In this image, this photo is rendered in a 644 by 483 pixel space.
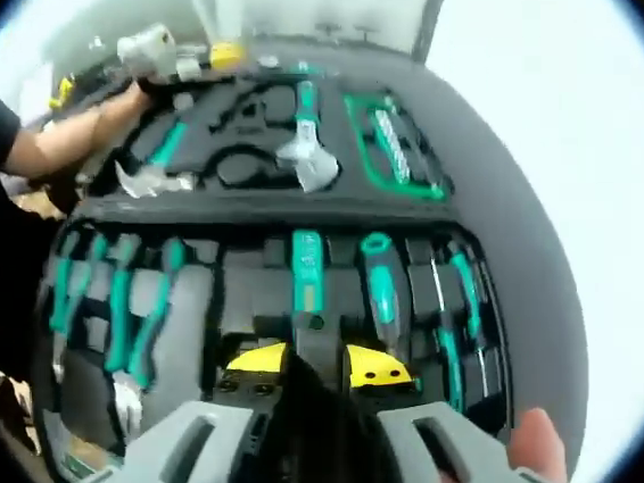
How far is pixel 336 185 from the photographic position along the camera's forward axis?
178 millimetres

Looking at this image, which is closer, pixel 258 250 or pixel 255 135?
pixel 258 250

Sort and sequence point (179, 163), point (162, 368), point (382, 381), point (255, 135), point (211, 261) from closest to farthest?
point (382, 381) < point (162, 368) < point (211, 261) < point (179, 163) < point (255, 135)

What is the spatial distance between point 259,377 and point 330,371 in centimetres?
4.0

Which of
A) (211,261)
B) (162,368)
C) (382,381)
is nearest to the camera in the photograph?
(382,381)

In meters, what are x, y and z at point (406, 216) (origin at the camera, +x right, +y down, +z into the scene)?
(0.062, -0.018, 0.169)

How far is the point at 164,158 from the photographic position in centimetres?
18.4

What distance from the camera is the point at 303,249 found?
0.150 metres

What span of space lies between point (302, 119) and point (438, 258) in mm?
186

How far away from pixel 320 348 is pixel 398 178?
155 mm

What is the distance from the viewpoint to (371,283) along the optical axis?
141mm

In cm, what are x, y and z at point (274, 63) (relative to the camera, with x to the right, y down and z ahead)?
(-9.8, -37.3, 39.6)

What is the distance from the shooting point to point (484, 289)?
0.490ft

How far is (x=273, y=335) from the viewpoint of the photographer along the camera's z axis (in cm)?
12.7

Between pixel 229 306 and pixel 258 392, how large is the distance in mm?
75

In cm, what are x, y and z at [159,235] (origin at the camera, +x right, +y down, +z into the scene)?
(-12.0, -0.4, 15.0)

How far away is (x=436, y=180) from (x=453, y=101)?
391 millimetres

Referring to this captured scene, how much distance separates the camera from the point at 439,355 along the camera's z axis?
12.6cm

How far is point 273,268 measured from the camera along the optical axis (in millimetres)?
143

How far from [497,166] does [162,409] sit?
18.37 inches

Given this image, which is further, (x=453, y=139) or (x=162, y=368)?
(x=453, y=139)

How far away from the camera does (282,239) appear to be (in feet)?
0.528
